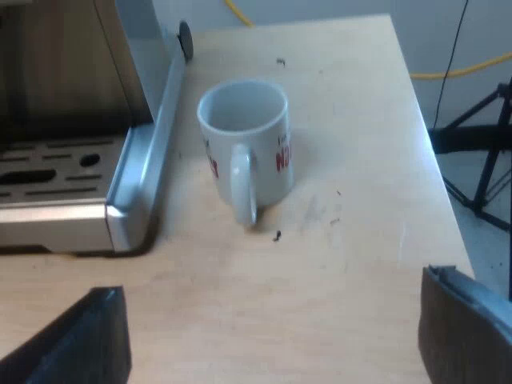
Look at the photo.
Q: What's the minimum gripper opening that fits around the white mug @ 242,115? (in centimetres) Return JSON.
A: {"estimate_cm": 7.5}
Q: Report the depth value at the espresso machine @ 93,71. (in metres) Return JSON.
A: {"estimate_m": 0.461}
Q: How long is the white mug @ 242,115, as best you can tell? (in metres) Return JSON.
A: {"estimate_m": 0.121}
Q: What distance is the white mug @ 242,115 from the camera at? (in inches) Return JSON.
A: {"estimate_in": 18.8}
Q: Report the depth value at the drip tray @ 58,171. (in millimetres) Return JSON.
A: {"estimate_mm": 456}
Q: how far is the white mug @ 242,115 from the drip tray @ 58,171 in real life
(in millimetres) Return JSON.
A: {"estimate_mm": 180}
